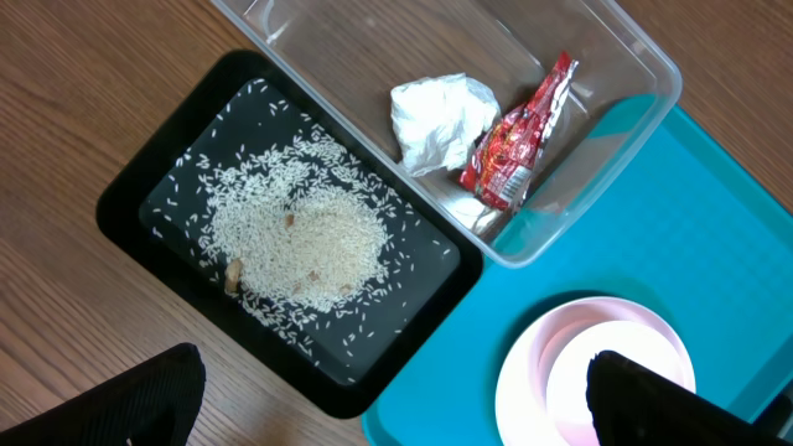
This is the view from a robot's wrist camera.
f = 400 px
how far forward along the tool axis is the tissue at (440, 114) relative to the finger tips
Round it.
around 10 inches

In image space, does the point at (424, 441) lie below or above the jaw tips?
below

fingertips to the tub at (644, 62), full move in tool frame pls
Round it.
right: 7 inches / up: 2 inches / forward: 9 inches

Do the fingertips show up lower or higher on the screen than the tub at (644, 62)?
lower

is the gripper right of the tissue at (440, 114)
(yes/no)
no

